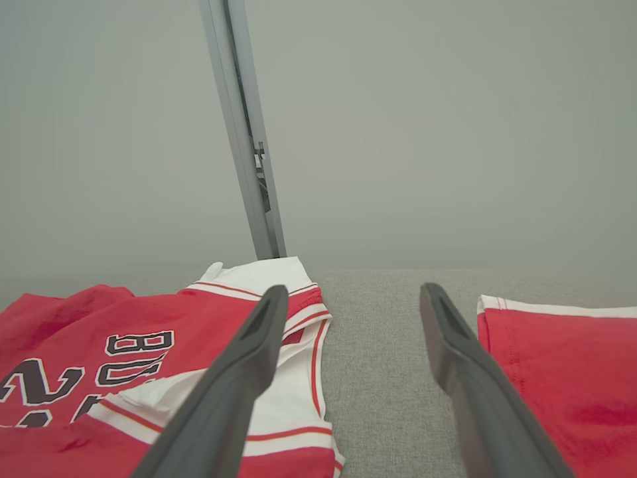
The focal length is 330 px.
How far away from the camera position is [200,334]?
0.957 feet

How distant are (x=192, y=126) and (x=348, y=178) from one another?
32.5 cm

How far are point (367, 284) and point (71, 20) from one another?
73.8cm

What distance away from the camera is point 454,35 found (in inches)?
20.80

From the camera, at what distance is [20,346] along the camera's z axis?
12.07 inches

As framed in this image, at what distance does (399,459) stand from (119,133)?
0.790m

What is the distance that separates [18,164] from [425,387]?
1.003 metres

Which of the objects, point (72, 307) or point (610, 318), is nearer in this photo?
point (610, 318)

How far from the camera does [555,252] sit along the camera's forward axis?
0.615 meters

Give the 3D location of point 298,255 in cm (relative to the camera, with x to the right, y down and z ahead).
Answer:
(-4.8, 4.1, 76.6)

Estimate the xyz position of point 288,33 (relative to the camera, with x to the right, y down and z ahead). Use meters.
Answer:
(-0.052, -0.352, 0.592)

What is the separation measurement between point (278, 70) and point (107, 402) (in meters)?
0.581

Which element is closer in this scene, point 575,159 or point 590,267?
point 575,159

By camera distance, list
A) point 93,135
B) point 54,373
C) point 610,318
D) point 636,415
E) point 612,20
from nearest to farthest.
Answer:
point 636,415 < point 610,318 < point 54,373 < point 612,20 < point 93,135

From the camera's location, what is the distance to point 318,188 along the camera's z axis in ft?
2.265

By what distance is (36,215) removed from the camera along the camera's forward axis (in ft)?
2.817

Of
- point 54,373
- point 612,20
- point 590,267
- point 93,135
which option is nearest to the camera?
point 54,373

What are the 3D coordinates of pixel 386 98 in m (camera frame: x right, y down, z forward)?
(0.120, -0.248, 0.591)

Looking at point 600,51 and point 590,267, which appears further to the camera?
point 590,267

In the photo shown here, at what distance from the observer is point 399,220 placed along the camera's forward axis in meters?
0.672

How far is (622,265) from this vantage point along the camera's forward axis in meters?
0.589

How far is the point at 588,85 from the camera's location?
500 millimetres
